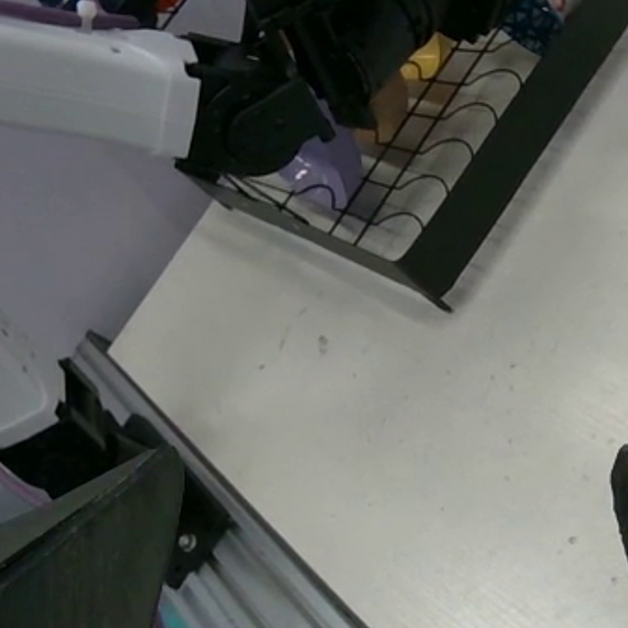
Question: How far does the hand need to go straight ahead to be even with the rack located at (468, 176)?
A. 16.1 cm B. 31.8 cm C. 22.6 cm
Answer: B.

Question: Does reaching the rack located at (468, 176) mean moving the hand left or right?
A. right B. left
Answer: A.

